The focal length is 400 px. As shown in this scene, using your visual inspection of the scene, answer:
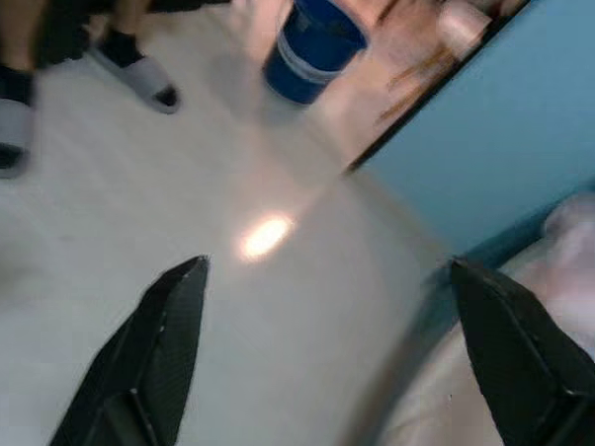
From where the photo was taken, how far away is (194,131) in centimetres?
101.5

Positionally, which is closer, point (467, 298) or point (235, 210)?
point (467, 298)

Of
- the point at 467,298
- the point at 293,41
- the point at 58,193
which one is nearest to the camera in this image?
the point at 467,298

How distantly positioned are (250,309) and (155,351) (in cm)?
78.9

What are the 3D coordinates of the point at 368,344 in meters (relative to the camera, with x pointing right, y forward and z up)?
(0.165, 0.931, -0.285)

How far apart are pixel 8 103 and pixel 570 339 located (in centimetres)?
102.2

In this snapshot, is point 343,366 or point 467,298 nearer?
point 467,298

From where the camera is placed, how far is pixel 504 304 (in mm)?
87

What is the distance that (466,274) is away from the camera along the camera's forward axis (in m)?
0.10

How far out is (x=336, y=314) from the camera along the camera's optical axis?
3.046ft

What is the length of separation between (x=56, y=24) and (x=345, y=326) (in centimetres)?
94.4

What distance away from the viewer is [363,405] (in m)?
0.87

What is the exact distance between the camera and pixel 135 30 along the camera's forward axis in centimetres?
98.0

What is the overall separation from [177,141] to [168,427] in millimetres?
965

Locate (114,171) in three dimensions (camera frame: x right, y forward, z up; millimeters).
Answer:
(-404, 862, 114)

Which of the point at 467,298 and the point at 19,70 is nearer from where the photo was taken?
the point at 467,298

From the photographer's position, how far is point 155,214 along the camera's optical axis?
33.42 inches

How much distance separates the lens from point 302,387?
83.3 centimetres

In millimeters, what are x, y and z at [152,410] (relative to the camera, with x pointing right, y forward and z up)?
(-26, 71, -34)

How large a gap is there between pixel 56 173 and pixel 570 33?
1.15 m

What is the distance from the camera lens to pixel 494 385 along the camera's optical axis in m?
0.09

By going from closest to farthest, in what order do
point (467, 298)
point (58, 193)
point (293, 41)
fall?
1. point (467, 298)
2. point (58, 193)
3. point (293, 41)

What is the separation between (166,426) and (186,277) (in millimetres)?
31
